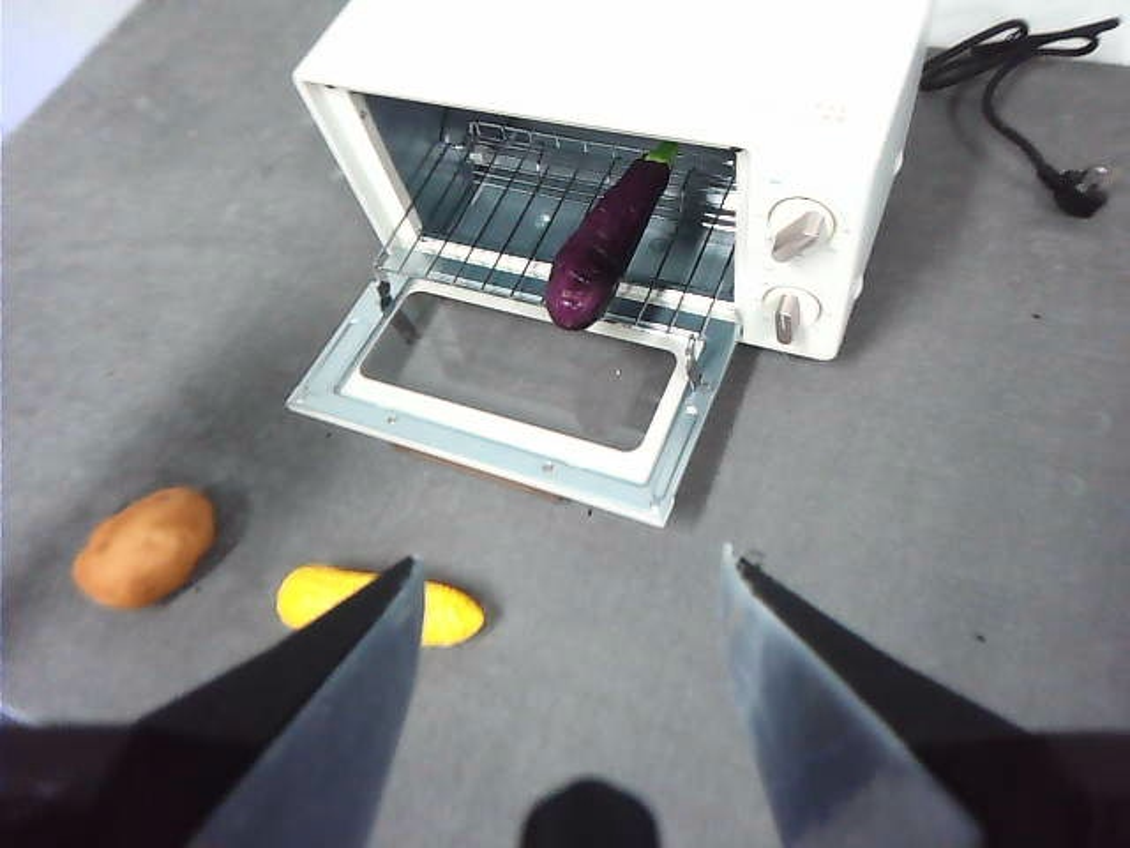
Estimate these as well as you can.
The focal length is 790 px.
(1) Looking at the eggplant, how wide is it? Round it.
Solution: Probably around 0.04 meters.
